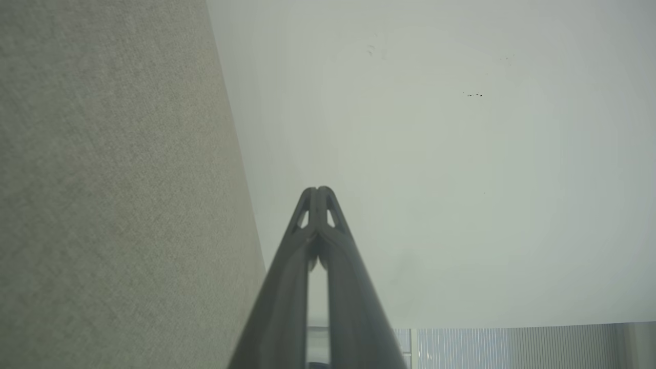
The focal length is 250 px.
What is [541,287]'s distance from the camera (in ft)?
2.86

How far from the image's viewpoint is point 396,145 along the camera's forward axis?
2.134 feet

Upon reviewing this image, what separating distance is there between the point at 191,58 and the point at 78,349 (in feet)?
0.79

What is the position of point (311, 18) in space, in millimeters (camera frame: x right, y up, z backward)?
(-32, 310, -488)

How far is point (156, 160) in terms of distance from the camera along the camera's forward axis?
0.632ft

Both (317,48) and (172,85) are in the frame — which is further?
(317,48)

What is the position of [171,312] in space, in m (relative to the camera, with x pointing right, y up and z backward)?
(-0.134, -0.118, -0.210)

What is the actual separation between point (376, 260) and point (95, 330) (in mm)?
859

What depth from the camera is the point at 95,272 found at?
0.14 meters

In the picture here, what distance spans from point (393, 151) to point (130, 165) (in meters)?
0.58

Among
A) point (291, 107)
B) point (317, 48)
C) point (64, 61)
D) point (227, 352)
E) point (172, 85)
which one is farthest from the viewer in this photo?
point (291, 107)

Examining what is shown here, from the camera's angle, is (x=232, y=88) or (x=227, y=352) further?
(x=232, y=88)

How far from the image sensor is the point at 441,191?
73.9 centimetres

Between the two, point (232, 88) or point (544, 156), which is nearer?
point (232, 88)

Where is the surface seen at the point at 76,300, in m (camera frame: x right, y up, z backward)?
(-0.140, -0.070, -0.132)

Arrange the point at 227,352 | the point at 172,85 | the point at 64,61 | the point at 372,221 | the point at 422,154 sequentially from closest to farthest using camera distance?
the point at 64,61 → the point at 172,85 → the point at 227,352 → the point at 422,154 → the point at 372,221

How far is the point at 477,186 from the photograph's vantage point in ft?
2.39

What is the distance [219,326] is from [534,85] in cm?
77.1

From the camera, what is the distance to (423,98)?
58.0cm

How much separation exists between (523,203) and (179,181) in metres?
0.92

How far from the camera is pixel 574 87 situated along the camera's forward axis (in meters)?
0.56

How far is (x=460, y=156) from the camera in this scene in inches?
26.44

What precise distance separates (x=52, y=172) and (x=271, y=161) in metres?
0.56
